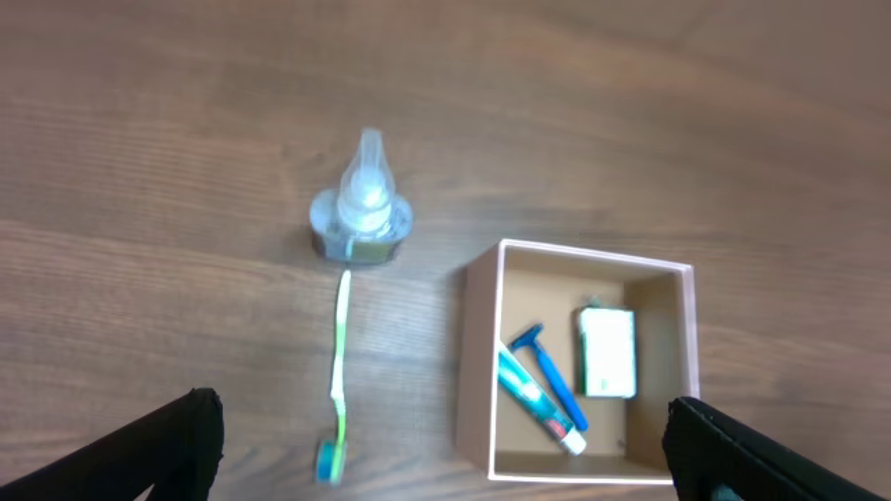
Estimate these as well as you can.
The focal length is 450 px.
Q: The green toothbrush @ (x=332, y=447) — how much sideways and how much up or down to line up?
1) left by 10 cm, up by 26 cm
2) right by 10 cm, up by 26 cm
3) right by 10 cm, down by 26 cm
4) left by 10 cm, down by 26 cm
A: 4
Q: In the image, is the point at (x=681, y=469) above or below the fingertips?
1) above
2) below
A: 2
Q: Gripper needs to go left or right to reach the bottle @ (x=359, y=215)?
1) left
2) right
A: 1
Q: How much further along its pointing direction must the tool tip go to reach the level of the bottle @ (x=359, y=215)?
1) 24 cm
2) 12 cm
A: 1
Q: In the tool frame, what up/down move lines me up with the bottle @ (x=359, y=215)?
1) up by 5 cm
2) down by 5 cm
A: 2
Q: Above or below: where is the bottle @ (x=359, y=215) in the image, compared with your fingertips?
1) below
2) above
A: 2
